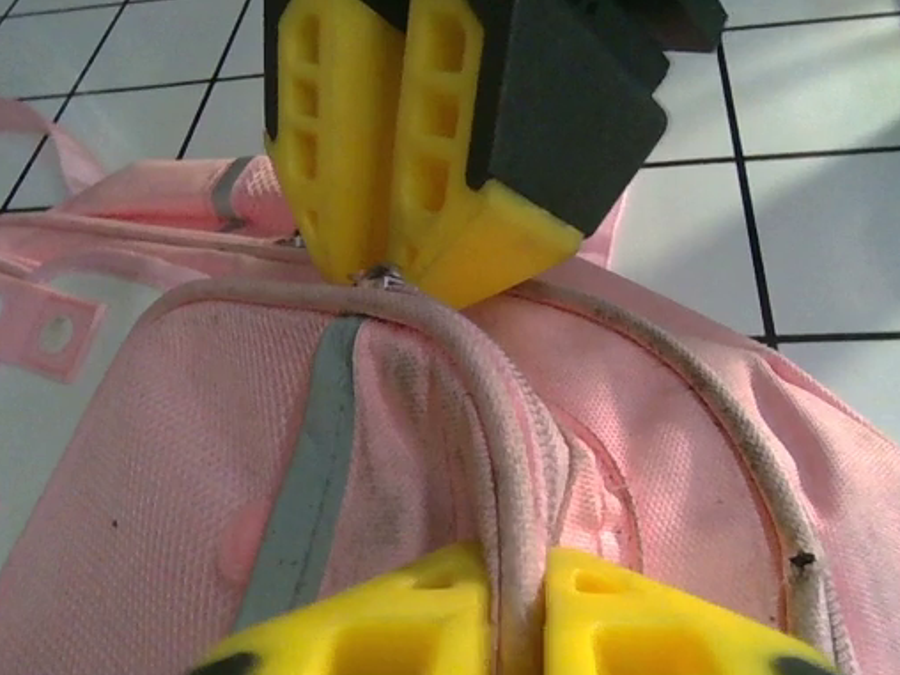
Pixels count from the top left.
The gap between the jaw tips and the bag @ (156, 378) is about 100 mm.
